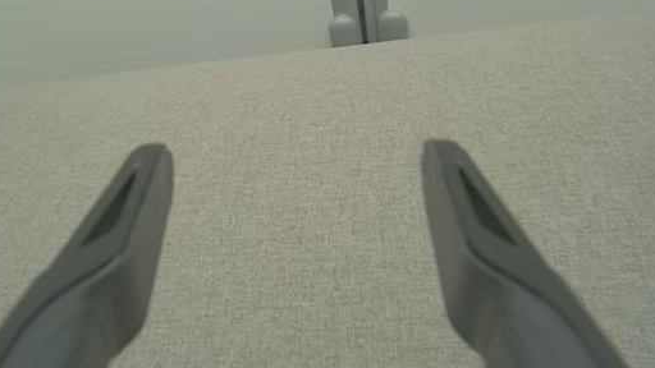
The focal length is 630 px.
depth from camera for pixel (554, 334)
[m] 0.079 metres
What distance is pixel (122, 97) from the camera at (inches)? 19.4 inches
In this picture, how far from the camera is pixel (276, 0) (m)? 0.866 metres
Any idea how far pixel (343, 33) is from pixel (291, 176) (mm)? 558 millimetres
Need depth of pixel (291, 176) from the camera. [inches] 14.6 inches
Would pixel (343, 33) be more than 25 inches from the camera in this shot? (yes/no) yes
